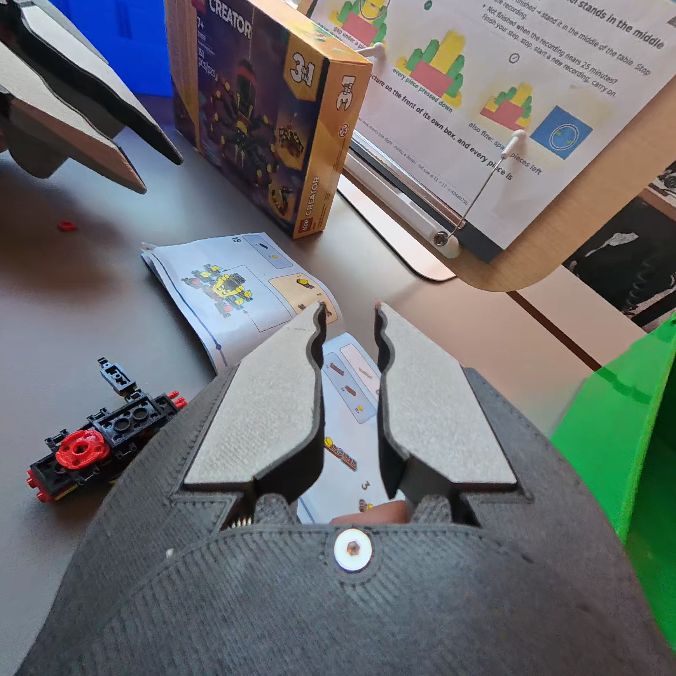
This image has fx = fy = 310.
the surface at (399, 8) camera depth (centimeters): 25.7
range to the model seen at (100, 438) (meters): 0.145
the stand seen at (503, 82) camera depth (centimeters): 22.7
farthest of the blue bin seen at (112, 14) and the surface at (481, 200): blue bin seen at (112, 14)
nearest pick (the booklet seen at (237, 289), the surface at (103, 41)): booklet seen at (237, 289)
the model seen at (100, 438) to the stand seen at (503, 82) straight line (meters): 0.340
